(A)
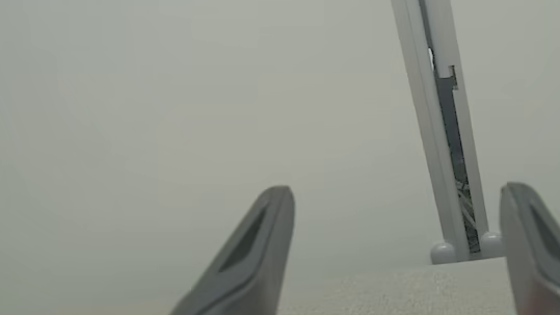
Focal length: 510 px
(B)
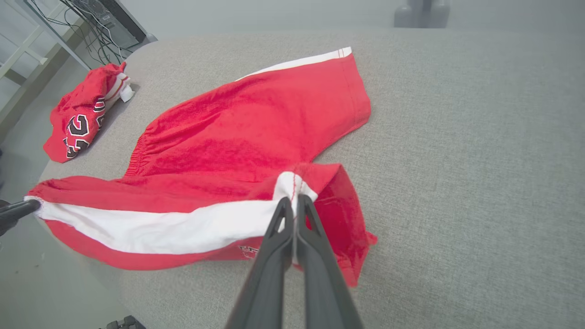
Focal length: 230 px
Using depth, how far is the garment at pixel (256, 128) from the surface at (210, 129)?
Roughly 0.062 meters.
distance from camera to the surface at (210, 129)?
Roughly 0.282 meters from the viewpoint.
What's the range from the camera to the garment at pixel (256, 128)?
0.266 meters or so.
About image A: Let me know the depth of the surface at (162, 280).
0.882 meters from the camera.
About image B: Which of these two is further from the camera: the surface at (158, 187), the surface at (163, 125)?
I'd go with the surface at (163, 125).
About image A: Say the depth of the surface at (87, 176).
Estimated at 0.856 meters.
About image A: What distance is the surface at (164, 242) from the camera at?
Somewhere near 0.858 meters.
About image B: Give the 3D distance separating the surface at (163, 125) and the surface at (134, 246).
Around 0.196 meters.
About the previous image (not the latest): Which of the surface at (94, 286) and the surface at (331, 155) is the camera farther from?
The surface at (94, 286) is the farther one.
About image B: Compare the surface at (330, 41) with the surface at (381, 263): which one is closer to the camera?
The surface at (381, 263), by the look of it.
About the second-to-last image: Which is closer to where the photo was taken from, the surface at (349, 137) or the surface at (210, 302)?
The surface at (210, 302) is in front.
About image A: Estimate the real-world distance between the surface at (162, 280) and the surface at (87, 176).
Somewhere around 0.199 meters.
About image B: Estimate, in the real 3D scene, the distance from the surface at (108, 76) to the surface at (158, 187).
Roughly 0.283 meters in a straight line.
